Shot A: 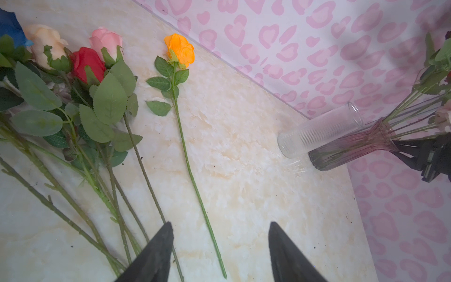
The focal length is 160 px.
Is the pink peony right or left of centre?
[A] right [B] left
[B]
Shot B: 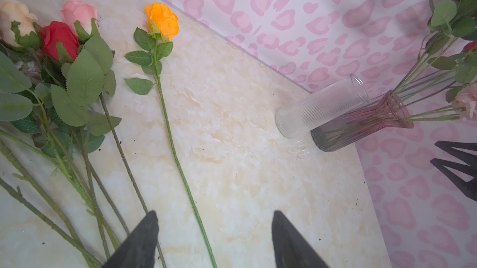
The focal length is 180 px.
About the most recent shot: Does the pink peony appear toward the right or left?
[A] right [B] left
[B]
